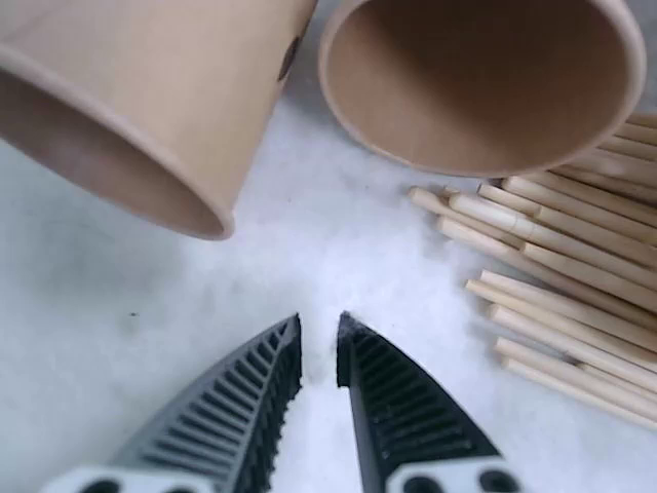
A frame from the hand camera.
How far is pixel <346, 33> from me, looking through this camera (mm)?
114 millimetres
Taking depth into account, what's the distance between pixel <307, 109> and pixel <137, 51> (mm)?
79 millimetres
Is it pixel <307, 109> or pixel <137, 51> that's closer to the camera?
Pixel <137, 51>
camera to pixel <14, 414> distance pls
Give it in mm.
129 millimetres
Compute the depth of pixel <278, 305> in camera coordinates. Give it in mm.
138 millimetres
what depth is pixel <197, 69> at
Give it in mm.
84 millimetres
